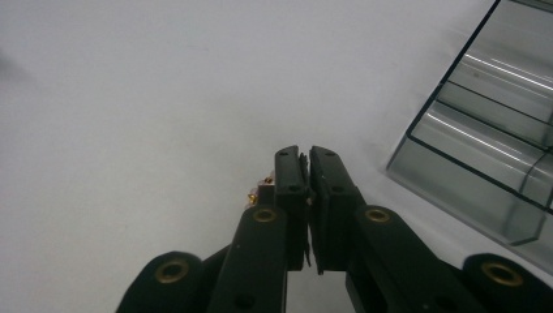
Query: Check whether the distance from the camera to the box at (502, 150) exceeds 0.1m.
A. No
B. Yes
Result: B
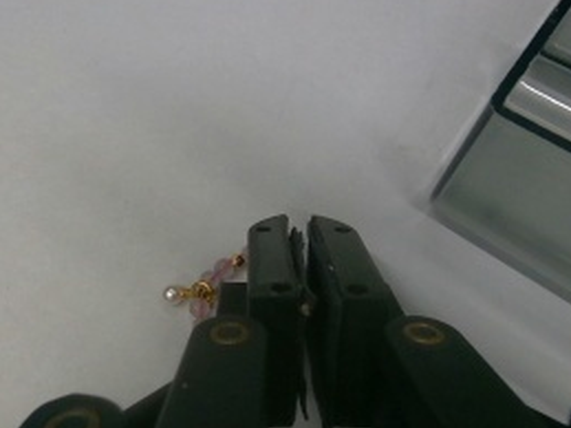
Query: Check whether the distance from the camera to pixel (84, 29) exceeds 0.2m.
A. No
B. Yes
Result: A
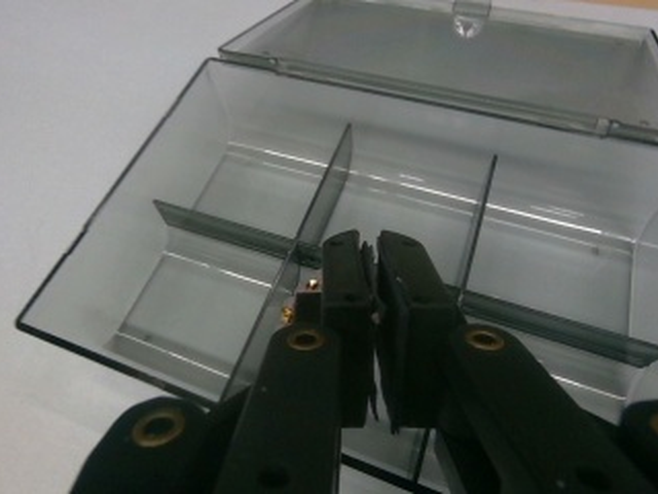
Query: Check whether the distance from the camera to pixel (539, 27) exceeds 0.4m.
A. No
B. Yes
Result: A
